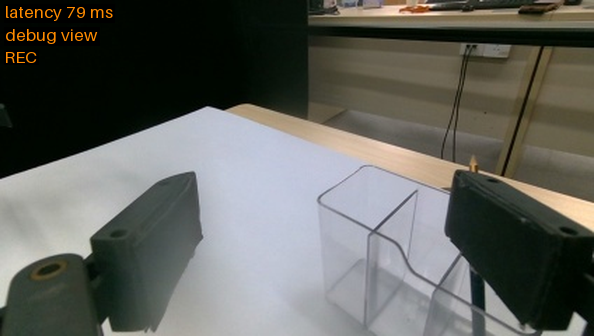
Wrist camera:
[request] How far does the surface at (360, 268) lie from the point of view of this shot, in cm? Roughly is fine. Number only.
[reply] 20
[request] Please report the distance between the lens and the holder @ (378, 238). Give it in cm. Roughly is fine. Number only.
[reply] 17
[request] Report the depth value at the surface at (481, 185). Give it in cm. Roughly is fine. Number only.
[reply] 8
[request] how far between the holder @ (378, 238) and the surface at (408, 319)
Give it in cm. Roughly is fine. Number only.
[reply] 6
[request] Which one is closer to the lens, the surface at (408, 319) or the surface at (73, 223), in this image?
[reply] surface at (408, 319)
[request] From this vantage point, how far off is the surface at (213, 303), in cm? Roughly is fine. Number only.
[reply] 26
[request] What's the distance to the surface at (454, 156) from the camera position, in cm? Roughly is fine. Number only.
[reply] 151
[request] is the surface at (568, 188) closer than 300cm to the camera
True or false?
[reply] true
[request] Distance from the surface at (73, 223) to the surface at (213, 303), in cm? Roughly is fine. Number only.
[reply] 23
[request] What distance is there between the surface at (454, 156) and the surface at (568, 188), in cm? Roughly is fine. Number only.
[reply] 45
